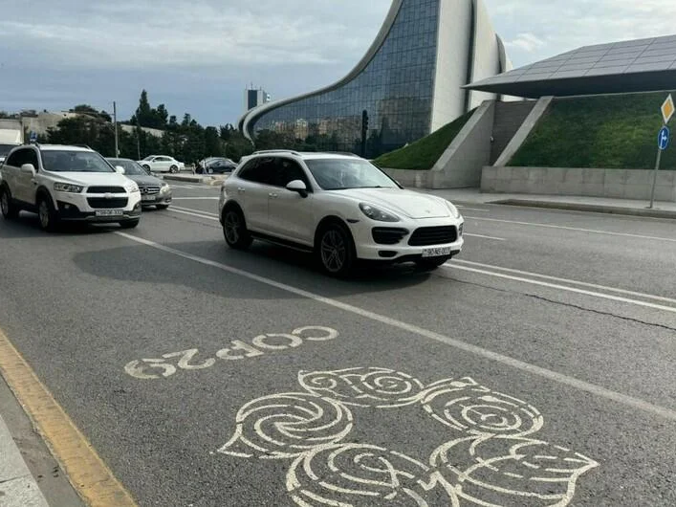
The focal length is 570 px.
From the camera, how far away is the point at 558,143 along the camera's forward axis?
27.2m

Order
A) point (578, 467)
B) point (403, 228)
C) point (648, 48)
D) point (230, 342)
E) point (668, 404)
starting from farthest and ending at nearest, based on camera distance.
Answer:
1. point (648, 48)
2. point (403, 228)
3. point (230, 342)
4. point (668, 404)
5. point (578, 467)

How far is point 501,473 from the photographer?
295cm

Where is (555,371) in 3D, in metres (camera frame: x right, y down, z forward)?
(1.66, 0.90, 4.42)

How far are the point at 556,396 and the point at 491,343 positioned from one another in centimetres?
114

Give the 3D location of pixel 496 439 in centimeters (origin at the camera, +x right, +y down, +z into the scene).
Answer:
(91, 106, 330)

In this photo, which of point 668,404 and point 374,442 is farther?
point 668,404

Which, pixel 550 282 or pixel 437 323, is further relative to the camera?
pixel 550 282

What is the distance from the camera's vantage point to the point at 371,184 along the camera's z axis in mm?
8588

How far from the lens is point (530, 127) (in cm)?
2920

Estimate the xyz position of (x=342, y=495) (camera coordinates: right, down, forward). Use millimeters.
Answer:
(22, 1149, 2713)

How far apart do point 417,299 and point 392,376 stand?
246 centimetres

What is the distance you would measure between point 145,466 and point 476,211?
16649mm

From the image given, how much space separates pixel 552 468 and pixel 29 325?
4.68 m

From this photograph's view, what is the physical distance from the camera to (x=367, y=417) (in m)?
3.55

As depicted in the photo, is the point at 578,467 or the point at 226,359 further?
the point at 226,359

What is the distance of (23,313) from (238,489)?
408 centimetres

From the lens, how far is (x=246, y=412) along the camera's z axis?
3.58 m

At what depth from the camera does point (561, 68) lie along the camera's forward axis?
34.9 m

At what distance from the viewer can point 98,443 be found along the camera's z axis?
10.5 ft

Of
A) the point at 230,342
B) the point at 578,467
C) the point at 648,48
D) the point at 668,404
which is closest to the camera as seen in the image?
the point at 578,467

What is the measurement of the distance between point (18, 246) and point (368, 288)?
6.38m

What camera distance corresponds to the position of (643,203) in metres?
21.4
